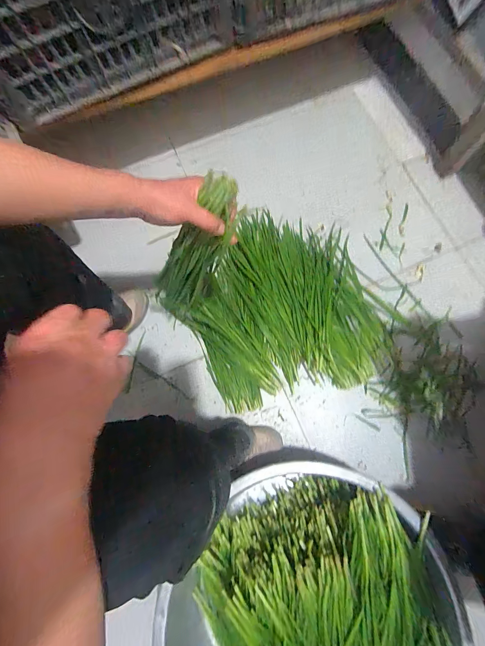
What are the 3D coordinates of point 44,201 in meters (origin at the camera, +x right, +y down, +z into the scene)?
(-0.197, -0.122, 0.298)

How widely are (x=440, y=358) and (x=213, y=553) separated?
647 millimetres

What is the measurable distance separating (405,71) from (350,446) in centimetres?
98.3

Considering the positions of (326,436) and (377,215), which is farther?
(377,215)

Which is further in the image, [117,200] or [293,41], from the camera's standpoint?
[293,41]

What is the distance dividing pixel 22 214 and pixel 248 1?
24.66 inches

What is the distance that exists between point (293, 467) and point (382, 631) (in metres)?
0.26

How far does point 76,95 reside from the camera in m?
0.57

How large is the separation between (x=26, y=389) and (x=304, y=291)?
60.7 cm

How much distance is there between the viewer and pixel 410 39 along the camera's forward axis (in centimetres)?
71.1

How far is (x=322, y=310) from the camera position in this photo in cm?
69.4

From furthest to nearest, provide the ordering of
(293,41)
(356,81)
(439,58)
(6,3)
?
1. (356,81)
2. (439,58)
3. (293,41)
4. (6,3)

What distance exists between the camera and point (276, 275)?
721mm

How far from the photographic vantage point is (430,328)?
706 mm

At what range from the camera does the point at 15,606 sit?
0.17m

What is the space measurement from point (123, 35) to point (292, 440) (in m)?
0.87

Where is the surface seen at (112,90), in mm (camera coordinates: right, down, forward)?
(-255, -459, 582)

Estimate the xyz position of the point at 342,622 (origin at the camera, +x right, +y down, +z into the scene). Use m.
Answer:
(0.156, 0.461, 0.442)

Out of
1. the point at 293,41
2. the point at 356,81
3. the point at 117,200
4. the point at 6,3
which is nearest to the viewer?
the point at 117,200

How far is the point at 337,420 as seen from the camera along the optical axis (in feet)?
2.25

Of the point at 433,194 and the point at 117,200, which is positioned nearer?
the point at 117,200

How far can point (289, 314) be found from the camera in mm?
695

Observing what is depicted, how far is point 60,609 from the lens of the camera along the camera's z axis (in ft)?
0.59
